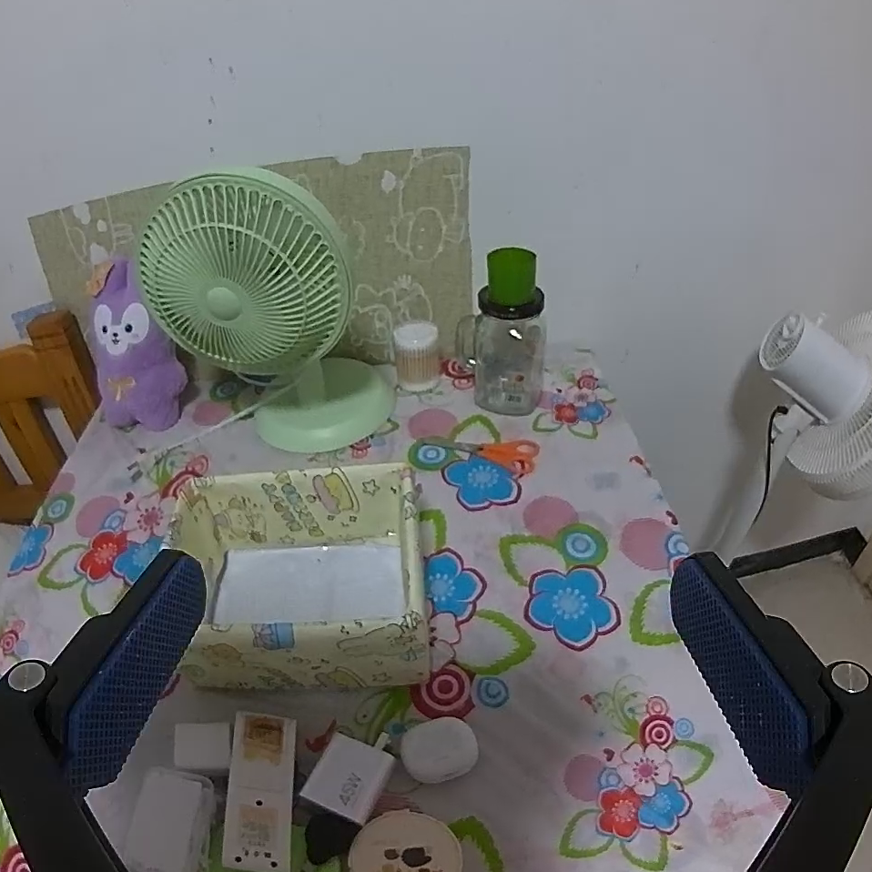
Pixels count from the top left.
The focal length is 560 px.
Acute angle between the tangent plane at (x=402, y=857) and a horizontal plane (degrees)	1
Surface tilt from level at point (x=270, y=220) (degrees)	68
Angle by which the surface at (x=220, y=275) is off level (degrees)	87
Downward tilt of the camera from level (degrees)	40
